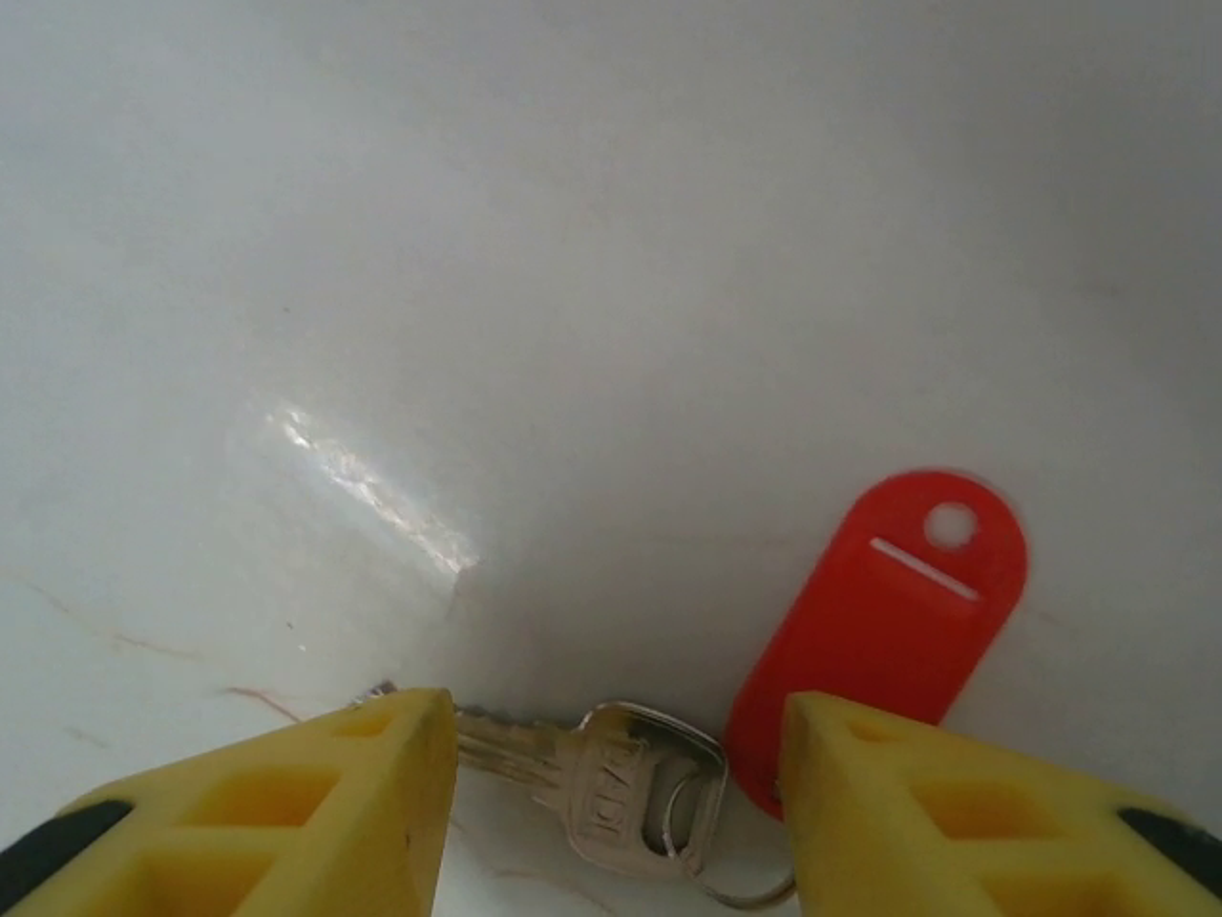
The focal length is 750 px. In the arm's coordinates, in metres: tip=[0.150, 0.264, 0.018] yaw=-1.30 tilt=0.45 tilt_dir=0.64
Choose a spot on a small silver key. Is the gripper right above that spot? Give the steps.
Small silver key: at (608, 788)
Spot straight below the gripper: (624, 710)
Error right in the picture ≈ -0.002 m
Error up in the picture ≈ -0.011 m
Picture right, in the arm's axes = (cos(yaw), sin(yaw)) = (cos(-1.30), sin(-1.30)) = (0.267, -0.964)
Picture up, in the arm's axes = (-sin(yaw), cos(yaw)) = (0.964, 0.267)
Move = error right * picture right + error up * picture up = -0.002 * (0.267, -0.964) + (-0.011) * (0.964, 0.267) = (-0.011, -0.001) m
Goal = tip + move = (0.150, 0.264) + (-0.011, -0.001) = (0.139, 0.263) m
Length of the move = sqrt((-0.011)^2 + (-0.001)^2) = 0.011 m
Lined up (within 0.02 m)? 0.011 < 0.02, so yes
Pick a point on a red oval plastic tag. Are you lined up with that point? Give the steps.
Red oval plastic tag: at (888, 616)
Spot straight below the gripper: (624, 710)
Error right in the picture ≈ 0.033 m
Error up in the picture ≈ 0.015 m
Picture right, in the arm's axes = (cos(yaw), sin(yaw)) = (cos(-1.30), sin(-1.30)) = (0.267, -0.964)
Picture up, in the arm's axes = (-sin(yaw), cos(yaw)) = (0.964, 0.267)
Move = error right * picture right + error up * picture up = 0.033 * (0.267, -0.964) + 0.015 * (0.964, 0.267) = (0.023, -0.028) m
Goal = tip + move = (0.150, 0.264) + (0.023, -0.028) = (0.173, 0.236) m
Length of the move = sqrt(0.023^2 + (-0.028)^2) = 0.036 m
Lined up (within 0.02 m)? 0.036 >= 0.02, so no
